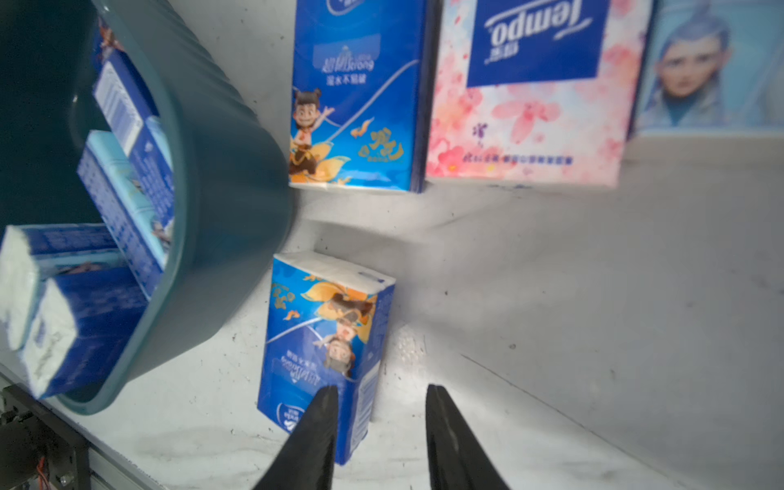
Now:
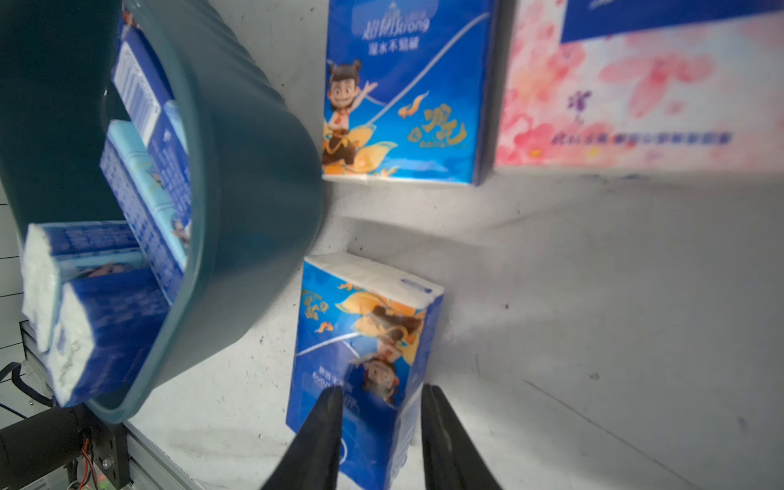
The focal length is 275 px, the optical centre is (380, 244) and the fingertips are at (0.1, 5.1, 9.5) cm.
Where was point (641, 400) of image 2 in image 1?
[546, 363]
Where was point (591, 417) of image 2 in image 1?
[512, 381]
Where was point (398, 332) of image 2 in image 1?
[353, 314]
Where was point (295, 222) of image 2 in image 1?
[266, 223]
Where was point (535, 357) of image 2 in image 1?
[468, 334]
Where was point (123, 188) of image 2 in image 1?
[102, 192]
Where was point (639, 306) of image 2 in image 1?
[542, 288]
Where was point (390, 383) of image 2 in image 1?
[348, 358]
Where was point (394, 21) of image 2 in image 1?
[346, 60]
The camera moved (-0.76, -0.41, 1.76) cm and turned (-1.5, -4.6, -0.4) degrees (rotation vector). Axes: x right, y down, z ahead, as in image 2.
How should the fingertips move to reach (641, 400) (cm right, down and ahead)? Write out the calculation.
Match in image 1: (546, 363)
Lens distortion: small
With the camera's turn undone = (546, 363) rotated by (1.5, 4.6, 0.4) degrees = (575, 362)
Shift in x = 575 - 641 = -66 px
Pixels from centre = 575 - 380 = 195 px
Depth = (focal length × move right - pixels from centre × move ahead) / shift = (275 × (-0.76) - 195 × 1.76) / (-66) = (-209 - 343.2) / (-66) = -552.2 / (-66) = 8.4 cm
Right of the camera ≈ 8.0 cm
Down from the camera ≈ 4.4 cm
From the fingertips = (right, down, depth) - fingertips = (8.0, 4.4, 8.4) - (0.1, 5.1, 9.5) = (7.9, -0.7, -1.1) cm
Between the fingers? no
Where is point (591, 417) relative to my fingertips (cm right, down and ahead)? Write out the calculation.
Match in image 1: (512, 381)
Lens distortion: small
With the camera's turn undone = (512, 381) rotated by (1.5, 4.6, 0.4) degrees = (537, 379)
Shift in x = 537 - 591 = -54 px
Pixels from centre = 537 - 380 = 157 px
Depth = (focal length × move right - pixels from centre × move ahead) / shift = (275 × (-0.76) - 157 × 1.76) / (-54) = (-209 - 276.32) / (-54) = -485.32 / (-54) = 9.0 cm
Right of the camera ≈ 7.0 cm
Down from the camera ≈ 5.3 cm
From the fingertips = (right, down, depth) - fingertips = (7.0, 5.3, 9.0) - (0.1, 5.1, 9.5) = (6.9, 0.2, -0.5) cm
Between the fingers? no
